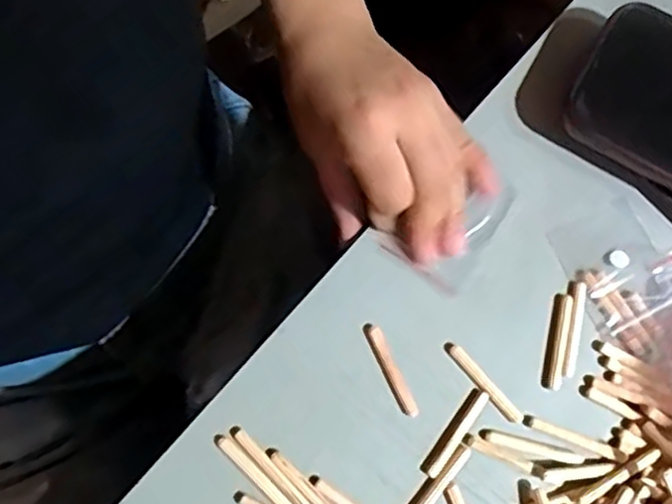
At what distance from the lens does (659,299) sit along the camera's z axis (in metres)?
0.357

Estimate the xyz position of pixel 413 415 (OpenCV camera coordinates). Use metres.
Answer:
(0.039, 0.082, 0.344)

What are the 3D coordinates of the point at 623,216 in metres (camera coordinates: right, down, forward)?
(0.156, -0.019, 0.371)

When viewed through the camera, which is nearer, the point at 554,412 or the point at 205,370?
the point at 554,412

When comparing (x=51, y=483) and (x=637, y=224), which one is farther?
(x=51, y=483)

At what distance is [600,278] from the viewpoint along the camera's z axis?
361mm

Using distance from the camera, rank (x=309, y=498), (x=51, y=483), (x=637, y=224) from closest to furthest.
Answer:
(x=309, y=498), (x=637, y=224), (x=51, y=483)

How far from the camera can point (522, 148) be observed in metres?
0.378

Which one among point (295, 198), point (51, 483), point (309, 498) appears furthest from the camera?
point (295, 198)

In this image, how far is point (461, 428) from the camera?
1.138ft

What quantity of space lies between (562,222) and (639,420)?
0.108m

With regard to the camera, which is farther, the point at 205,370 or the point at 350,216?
the point at 205,370

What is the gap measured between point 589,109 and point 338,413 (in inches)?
7.98

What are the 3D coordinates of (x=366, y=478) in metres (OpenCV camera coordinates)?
(0.015, 0.113, 0.341)

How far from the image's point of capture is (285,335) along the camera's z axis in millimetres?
353

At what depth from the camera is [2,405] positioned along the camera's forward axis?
51.7 centimetres

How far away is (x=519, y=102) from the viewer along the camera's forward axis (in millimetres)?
382

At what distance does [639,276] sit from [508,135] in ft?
0.337

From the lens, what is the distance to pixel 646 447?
340 millimetres

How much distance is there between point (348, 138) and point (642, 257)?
17.3cm

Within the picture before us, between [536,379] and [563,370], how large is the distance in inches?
0.58

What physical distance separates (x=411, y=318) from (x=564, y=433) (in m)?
0.095

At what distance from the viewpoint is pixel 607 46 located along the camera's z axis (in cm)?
35.6
